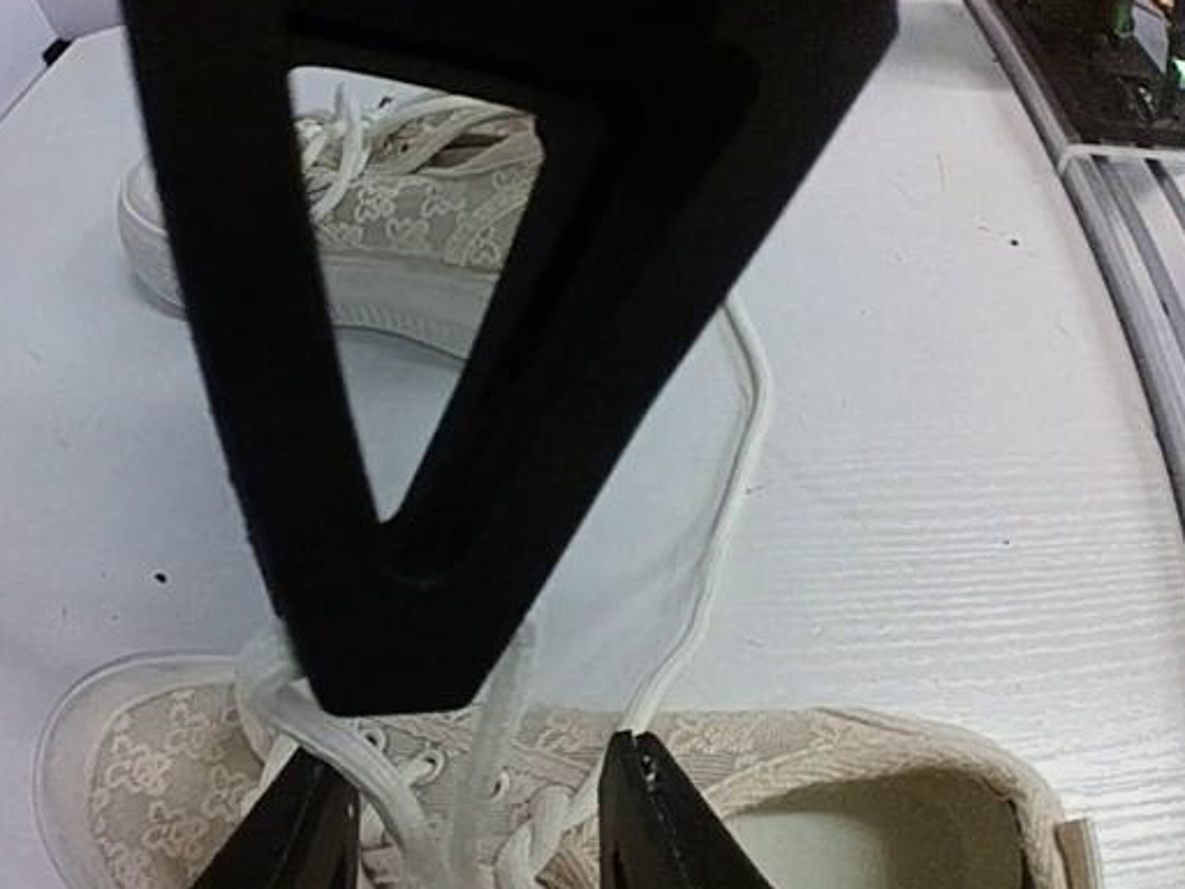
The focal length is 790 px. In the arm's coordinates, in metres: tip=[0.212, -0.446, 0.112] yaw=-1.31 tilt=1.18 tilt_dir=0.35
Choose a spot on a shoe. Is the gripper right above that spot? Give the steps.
Shoe: pixel (887, 823)
Going straight down, the gripper lands at: (491, 762)
Error right in the picture ≈ 0.067 m
Error up in the picture ≈ -0.009 m
Picture right, in the arm's axes = (cos(yaw), sin(yaw)) = (cos(-1.31), sin(-1.31)) = (0.258, -0.966)
Picture up, in the arm's axes = (-sin(yaw), cos(yaw)) = (0.966, 0.258)
Move = error right × picture right + error up × picture up = 0.067 × (0.258, -0.966) + (-0.009) × (0.966, 0.258) = (0.009, -0.067) m
Target = tip + move = (0.212, -0.446) + (0.009, -0.067) = (0.221, -0.513) m
Length of the move = √(0.009² + (-0.067)²) = 0.068 m
Lined up (within 0.02 m)? 0.068 ≥ 0.02, so no
